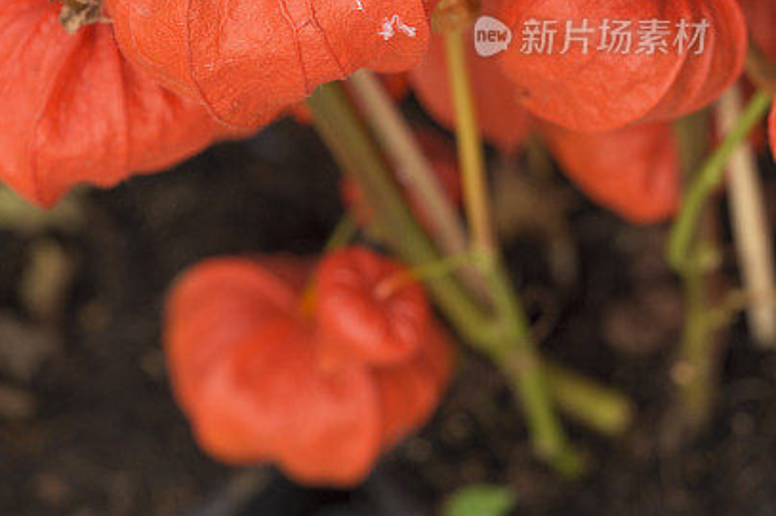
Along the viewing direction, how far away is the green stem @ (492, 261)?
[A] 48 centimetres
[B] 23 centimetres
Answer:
A
